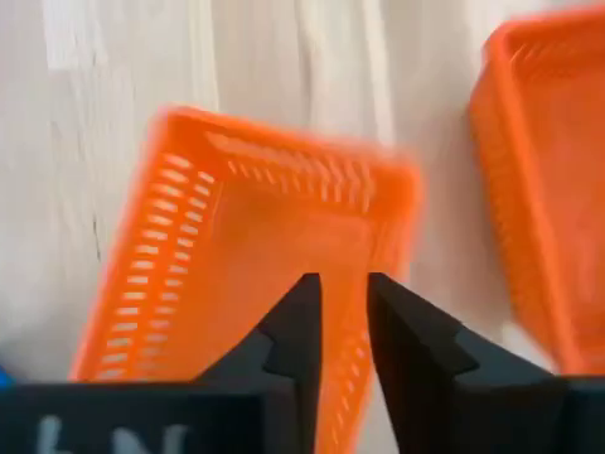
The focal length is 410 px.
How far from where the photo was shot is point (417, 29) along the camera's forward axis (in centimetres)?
23.7

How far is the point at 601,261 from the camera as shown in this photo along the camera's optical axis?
0.716ft

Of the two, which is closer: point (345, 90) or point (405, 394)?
point (405, 394)

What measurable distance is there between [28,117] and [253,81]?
5.28 inches

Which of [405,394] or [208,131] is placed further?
[208,131]

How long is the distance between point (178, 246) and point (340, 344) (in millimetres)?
101

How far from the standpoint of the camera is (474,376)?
5.7cm

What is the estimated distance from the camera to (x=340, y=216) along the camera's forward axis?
8.94 inches

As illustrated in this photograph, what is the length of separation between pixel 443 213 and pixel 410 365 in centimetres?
17.2

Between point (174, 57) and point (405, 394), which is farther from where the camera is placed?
point (174, 57)

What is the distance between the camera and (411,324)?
74mm

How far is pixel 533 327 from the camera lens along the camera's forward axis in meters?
0.200

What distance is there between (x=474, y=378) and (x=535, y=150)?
0.685 ft

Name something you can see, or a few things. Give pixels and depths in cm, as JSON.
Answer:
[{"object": "orange basket", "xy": [246, 240], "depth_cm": 23.0}]

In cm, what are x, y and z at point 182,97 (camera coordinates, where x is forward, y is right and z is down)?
(23.9, -7.0, -7.5)

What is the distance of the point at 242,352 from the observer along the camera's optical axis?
0.213ft

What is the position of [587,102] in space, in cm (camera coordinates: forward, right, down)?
(22.4, 15.8, -6.9)

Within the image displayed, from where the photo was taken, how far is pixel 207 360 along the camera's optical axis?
0.736 ft
